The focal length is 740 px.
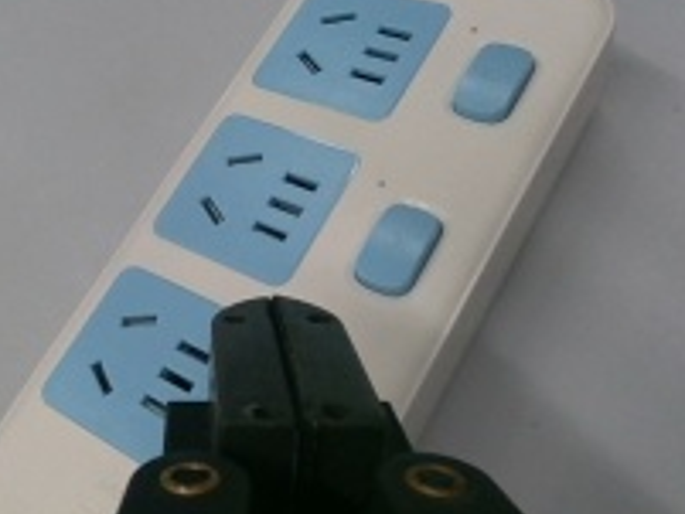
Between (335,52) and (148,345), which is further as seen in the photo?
(335,52)

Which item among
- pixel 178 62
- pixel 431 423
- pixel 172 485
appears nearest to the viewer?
pixel 172 485

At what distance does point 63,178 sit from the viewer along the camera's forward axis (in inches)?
8.05

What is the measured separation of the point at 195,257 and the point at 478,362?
0.209ft

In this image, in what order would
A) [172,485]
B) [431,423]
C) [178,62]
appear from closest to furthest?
[172,485] → [431,423] → [178,62]

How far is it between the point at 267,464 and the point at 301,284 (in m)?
0.074

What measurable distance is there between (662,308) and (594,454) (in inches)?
1.34

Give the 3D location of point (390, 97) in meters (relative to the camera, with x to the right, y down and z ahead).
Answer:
(0.009, -0.034, 0.163)

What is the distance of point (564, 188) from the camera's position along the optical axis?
0.182m

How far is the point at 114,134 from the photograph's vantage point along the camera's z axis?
0.686 feet

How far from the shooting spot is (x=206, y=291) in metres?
0.147

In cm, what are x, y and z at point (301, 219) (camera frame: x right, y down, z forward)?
(-0.9, -0.7, 15.2)

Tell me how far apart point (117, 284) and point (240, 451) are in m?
0.087

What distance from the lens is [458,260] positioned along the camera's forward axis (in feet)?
0.475

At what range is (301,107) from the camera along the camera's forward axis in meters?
0.166

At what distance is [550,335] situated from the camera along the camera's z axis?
16.5cm

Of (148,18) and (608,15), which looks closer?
(608,15)

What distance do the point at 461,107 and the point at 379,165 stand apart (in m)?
0.020

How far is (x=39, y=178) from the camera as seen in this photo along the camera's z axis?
8.11 inches

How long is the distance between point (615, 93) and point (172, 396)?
0.127 meters

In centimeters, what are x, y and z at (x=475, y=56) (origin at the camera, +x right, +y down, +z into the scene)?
(2.6, -4.1, 16.4)

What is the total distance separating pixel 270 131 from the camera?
0.163 meters
